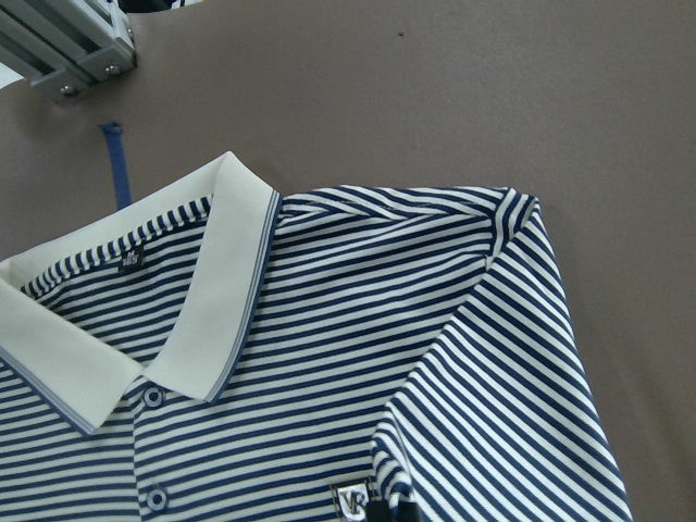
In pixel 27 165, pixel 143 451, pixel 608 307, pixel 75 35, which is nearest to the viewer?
pixel 608 307

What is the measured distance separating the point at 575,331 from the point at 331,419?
0.115 m

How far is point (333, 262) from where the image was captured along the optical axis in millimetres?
242

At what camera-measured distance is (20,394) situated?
26.6 centimetres

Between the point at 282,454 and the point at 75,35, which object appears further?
the point at 75,35

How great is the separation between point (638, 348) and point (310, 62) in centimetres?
21.5

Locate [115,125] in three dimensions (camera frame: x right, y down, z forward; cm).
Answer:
(-13.7, -7.9, 29.5)

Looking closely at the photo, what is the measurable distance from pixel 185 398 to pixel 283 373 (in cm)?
4.9

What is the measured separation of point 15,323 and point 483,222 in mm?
241

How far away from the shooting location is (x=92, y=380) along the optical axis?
0.251 meters

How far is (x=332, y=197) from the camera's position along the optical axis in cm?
25.1

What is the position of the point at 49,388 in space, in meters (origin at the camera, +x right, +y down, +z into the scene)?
(-0.151, 0.065, 0.252)

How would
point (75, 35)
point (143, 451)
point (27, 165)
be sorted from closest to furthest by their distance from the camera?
1. point (143, 451)
2. point (75, 35)
3. point (27, 165)

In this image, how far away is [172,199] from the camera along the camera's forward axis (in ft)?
0.890

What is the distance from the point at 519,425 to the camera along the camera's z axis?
20.2cm

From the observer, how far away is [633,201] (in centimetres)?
22.5

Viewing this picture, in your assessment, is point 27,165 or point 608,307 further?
point 27,165

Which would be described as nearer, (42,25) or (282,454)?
(282,454)

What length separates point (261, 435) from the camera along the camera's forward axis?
0.759ft

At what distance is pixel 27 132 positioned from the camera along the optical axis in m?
0.309

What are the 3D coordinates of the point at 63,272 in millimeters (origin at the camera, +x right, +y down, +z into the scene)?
(-156, 7, 274)

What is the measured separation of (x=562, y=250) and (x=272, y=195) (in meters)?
0.139

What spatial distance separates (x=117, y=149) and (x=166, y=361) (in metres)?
0.130
